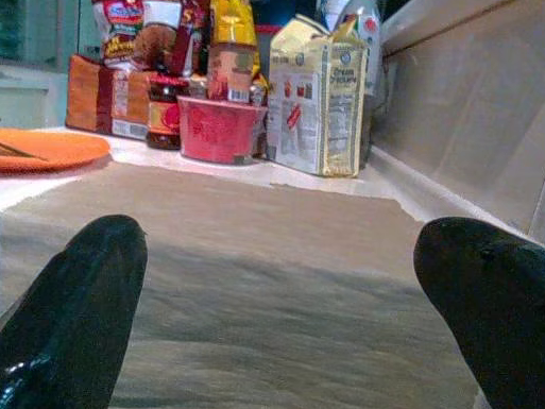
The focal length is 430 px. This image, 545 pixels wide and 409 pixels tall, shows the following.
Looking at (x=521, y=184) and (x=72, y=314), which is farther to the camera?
(x=521, y=184)

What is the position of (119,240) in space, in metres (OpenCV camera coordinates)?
(-0.030, 0.007, 0.084)

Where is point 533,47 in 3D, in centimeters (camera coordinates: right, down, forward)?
(18.3, -11.0, 30.6)

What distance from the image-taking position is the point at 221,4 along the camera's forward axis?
0.671 meters

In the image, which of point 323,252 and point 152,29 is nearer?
point 323,252

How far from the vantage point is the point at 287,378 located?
0.300 meters

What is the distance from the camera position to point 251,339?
29.2 cm

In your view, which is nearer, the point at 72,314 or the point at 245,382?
the point at 72,314

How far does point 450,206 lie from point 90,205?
0.313 metres

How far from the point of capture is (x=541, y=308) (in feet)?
0.220

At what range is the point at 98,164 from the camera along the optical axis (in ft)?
1.562

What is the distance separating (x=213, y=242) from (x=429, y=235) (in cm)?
20.8

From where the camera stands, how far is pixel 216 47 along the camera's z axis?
1.888 ft

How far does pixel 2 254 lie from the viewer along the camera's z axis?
0.945 feet

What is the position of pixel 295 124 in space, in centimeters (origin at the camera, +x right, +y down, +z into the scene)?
(3.4, -11.6, 62.8)

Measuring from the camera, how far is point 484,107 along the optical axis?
0.374m

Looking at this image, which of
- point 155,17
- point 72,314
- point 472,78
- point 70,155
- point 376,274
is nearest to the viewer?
point 72,314

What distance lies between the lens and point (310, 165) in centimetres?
61.4

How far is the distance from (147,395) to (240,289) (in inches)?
4.50

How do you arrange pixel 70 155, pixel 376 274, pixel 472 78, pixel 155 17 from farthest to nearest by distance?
1. pixel 155 17
2. pixel 70 155
3. pixel 472 78
4. pixel 376 274

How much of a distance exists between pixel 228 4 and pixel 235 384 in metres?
0.574

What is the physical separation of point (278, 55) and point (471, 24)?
0.287 metres

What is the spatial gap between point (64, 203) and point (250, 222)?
0.147 metres
